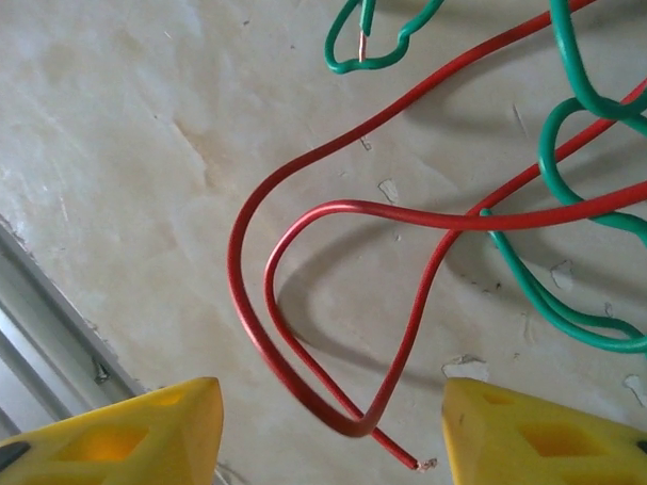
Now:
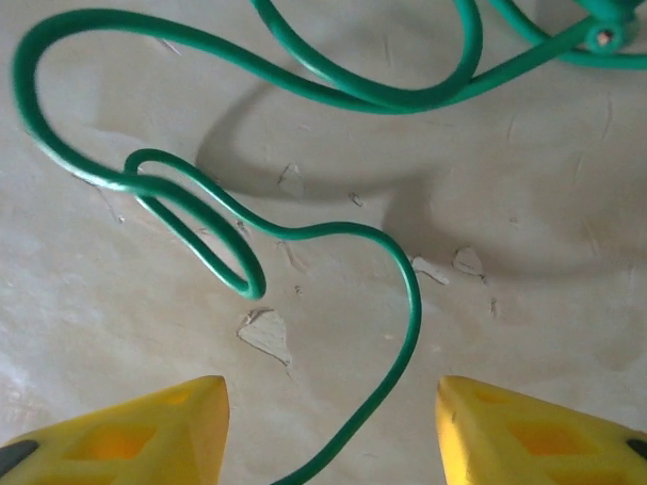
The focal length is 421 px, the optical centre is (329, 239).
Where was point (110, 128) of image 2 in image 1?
[434, 165]
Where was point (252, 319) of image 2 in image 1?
[462, 361]
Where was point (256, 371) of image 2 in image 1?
[439, 402]
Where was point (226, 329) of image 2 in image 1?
[434, 359]
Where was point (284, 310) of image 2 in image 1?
[493, 366]
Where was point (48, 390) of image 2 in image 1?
[245, 338]
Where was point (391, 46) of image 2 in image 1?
out of view
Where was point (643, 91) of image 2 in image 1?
out of view
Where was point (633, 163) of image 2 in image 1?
out of view
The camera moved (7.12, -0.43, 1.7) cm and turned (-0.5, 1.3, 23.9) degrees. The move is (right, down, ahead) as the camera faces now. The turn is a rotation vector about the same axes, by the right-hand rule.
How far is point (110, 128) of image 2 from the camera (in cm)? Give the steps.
In image 1: (434, 165)
Lens distortion: small
With the camera's turn undone = (434, 165) rotated by (0.5, -1.3, -23.9) degrees = (385, 127)
Disparity in x = 385 - 110 = 275 px
Pixels from centre = 385 - 329 = 56 px
Depth = (focal length * move right - pixels from centre * move ahead) / disparity = (421 * 7.12 - 56 * 1.7) / 275 = (2997.52 - 95.2) / 275 = 2902.32 / 275 = 10.6 cm
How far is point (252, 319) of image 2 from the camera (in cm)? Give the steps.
In image 1: (462, 361)
Lens distortion: small
With the camera's turn undone = (462, 361) rotated by (0.5, -1.3, -23.9) degrees = (488, 294)
Disparity in x = 488 - 252 = 236 px
Pixels from centre = 488 - 329 = 159 px
Depth = (focal length * move right - pixels from centre * move ahead) / disparity = (421 * 7.12 - 159 * 1.7) / 236 = (2997.52 - 270.3) / 236 = 2727.22 / 236 = 11.6 cm
